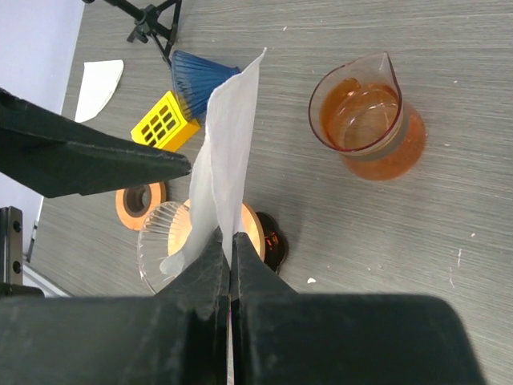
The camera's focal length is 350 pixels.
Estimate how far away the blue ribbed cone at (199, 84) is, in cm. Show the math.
True size ≈ 8.0 cm
Opposite edges: (189, 119), (207, 60)
Size in the image = √((207 - 189)² + (119 - 60)²) = 62 px
Distance = focal length × true size / size in the image = 350 × 8.0 / 62 = 45.2 cm
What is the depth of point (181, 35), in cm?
54.5
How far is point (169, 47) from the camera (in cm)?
54.1
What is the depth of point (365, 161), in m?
0.312
